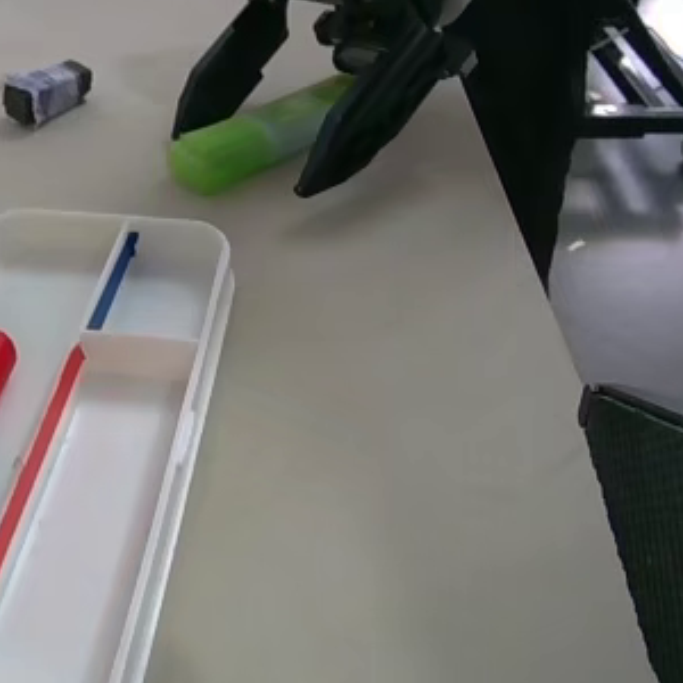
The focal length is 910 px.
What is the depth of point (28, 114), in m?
0.354
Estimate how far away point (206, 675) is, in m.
0.185
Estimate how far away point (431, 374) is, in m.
0.252
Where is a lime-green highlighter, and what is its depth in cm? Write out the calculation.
Position in the image: (253, 142)
Endpoints: (256, 111), (277, 164)
Size in the image = √((277 − 256)² + (164 − 111)²) = 57 px
Real size ≈ 2.1 cm
Distance from the camera = focal length × real size / size in the image = 910 × 2.1 / 57 = 33.5 cm
